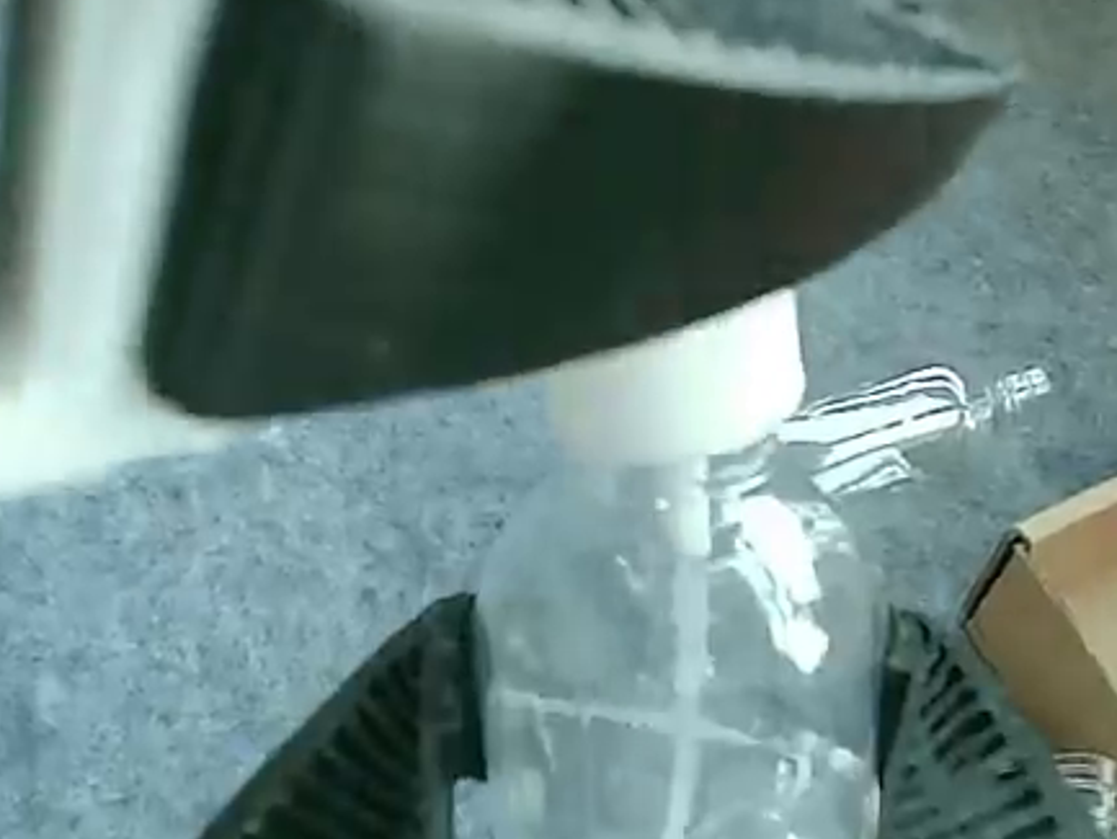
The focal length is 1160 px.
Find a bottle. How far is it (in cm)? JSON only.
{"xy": [679, 613], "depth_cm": 10.7}
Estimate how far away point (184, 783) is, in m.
0.233
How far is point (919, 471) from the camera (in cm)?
30.2
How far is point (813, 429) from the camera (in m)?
0.305
